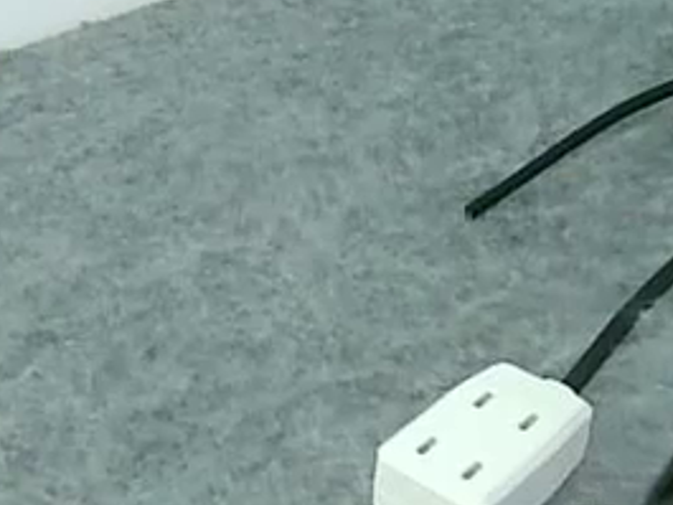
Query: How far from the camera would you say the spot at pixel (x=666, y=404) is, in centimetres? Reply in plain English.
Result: The estimated depth of the spot at pixel (x=666, y=404) from the camera is 30.0 centimetres.
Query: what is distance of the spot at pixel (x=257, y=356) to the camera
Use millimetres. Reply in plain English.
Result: The camera is separated from the spot at pixel (x=257, y=356) by 324 millimetres.
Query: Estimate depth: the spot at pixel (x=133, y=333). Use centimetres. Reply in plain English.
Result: From where the picture was taken, the spot at pixel (x=133, y=333) is about 33.4 centimetres away.
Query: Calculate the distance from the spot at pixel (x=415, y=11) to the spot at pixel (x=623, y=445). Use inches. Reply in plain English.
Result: A straight line from the spot at pixel (x=415, y=11) to the spot at pixel (x=623, y=445) would be 9.0 inches long.
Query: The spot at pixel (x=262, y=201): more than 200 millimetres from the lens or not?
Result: Yep
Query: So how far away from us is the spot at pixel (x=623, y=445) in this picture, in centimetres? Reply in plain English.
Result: The camera sees the spot at pixel (x=623, y=445) at a depth of 29.1 centimetres.
